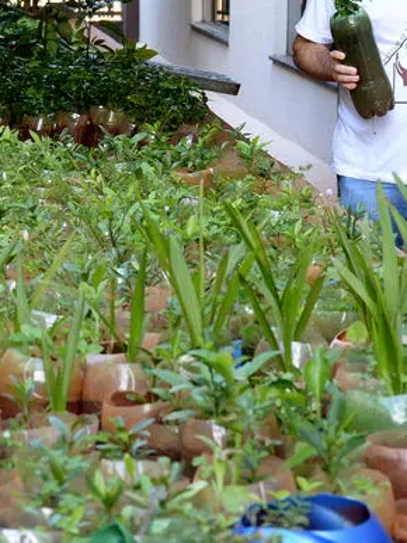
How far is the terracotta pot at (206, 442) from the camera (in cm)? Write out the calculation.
Edges: (180, 438), (227, 438)
Actual size ≈ 6.2 cm
Size in pixels = 227 − 180 = 47 px
Focal length ≈ 1550 px
Depth = focal length × actual size / size in pixels = 1550 × 6.2 / 47 = 204.5 cm
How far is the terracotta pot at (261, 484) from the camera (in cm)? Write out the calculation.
Edges: (192, 476), (294, 476)
Actual size ≈ 12.3 cm
Size in pixels = 294 − 192 = 102 px
Depth = focal length × actual size / size in pixels = 1550 × 12.3 / 102 = 186.9 cm
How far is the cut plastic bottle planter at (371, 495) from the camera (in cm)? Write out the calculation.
Edges: (343, 471), (395, 511)
Actual size ≈ 7.9 cm
Size in pixels = √((395 − 343)² + (511 − 471)²) = 66 px
Depth = focal length × actual size / size in pixels = 1550 × 7.9 / 66 = 185.5 cm
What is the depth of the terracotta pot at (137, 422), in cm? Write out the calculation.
Edges: (100, 410), (182, 449)
Actual size ≈ 12.5 cm
Size in pixels = √((182 − 100)² + (449 − 410)²) = 91 px
Depth = focal length × actual size / size in pixels = 1550 × 12.5 / 91 = 212.9 cm
